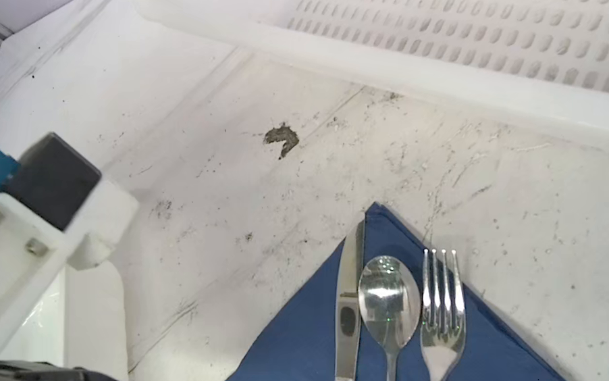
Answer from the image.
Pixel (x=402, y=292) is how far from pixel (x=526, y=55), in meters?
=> 0.146 m
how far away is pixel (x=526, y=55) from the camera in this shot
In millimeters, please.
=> 260 mm
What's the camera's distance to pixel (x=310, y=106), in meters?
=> 0.339 m
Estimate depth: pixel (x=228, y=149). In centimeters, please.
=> 36.8 cm
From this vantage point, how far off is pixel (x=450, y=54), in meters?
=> 0.285 m
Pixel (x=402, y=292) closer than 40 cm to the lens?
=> yes
